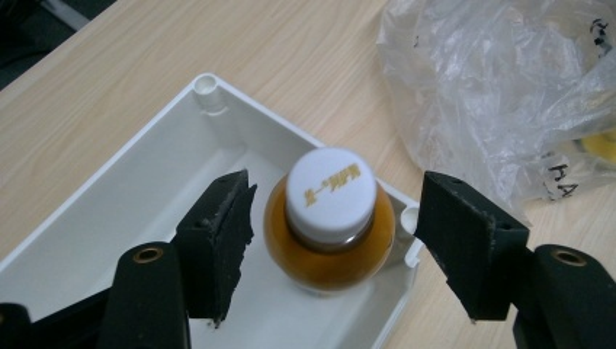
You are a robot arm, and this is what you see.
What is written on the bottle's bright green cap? The cap is white, not green.
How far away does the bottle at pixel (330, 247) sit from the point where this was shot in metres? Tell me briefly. The bottle at pixel (330, 247) sits about 0.113 metres away.
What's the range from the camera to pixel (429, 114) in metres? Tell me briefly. 0.255 metres.
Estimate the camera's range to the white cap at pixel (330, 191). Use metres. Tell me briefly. Its depth is about 0.101 metres.
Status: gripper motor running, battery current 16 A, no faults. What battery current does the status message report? 16 A
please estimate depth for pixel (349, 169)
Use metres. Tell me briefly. 0.104 metres.
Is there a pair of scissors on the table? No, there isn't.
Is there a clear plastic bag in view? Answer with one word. Yes
